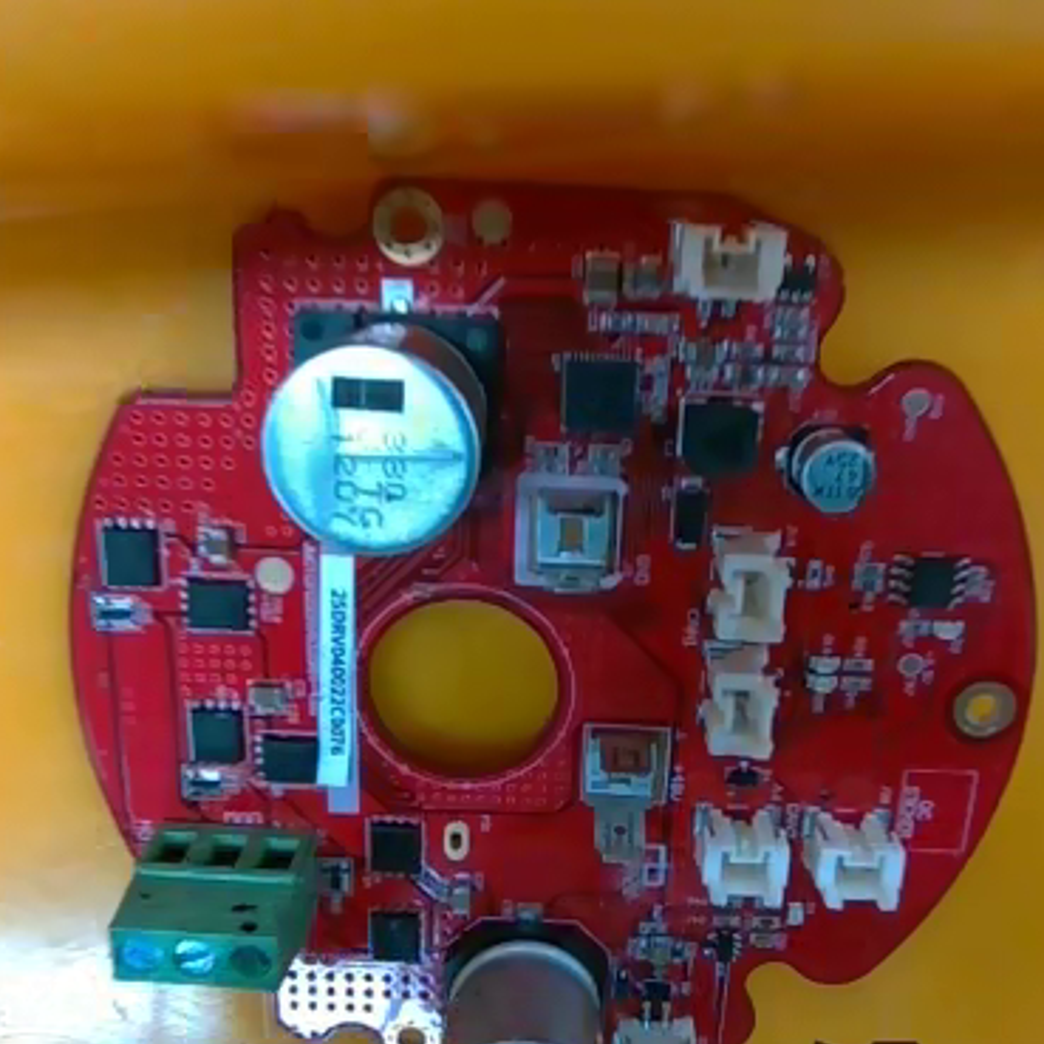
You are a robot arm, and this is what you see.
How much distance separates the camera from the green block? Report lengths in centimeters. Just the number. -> 10.3
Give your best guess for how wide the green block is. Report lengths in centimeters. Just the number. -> 1.8
